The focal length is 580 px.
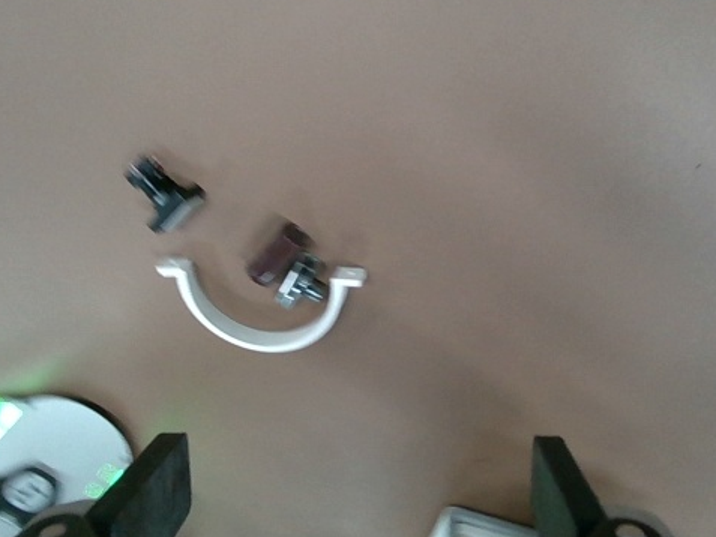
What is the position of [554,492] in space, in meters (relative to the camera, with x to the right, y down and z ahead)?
(0.043, 0.049, 0.125)

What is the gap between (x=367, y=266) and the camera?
55.9 centimetres

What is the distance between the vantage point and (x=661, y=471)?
2.040 feet

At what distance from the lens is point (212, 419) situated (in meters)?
0.690

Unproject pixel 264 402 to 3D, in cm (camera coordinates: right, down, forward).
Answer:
(-10.3, 15.0, 66.4)

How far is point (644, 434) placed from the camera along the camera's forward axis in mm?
601

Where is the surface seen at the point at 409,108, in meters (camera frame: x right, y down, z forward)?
(0.043, -0.134, 0.481)

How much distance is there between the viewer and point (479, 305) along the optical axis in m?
0.559

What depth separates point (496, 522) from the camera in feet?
2.261

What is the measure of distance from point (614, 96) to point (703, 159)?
0.094 meters

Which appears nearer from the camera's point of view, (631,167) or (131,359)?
(631,167)

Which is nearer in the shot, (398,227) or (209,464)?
(398,227)

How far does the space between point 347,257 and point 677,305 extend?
1.028 feet

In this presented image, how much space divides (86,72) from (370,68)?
250 mm

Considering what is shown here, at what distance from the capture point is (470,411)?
2.048 feet

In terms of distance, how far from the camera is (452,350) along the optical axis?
1.933ft

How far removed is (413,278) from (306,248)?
10.6 centimetres

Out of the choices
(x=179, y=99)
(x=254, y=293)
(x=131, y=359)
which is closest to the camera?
(x=179, y=99)

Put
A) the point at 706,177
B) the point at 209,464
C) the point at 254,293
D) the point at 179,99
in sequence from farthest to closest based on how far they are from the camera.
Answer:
the point at 209,464, the point at 254,293, the point at 179,99, the point at 706,177

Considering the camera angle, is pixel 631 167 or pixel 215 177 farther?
pixel 215 177

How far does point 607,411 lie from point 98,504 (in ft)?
1.885

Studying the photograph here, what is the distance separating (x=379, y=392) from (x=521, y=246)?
0.226 meters

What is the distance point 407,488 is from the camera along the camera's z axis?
0.694 meters
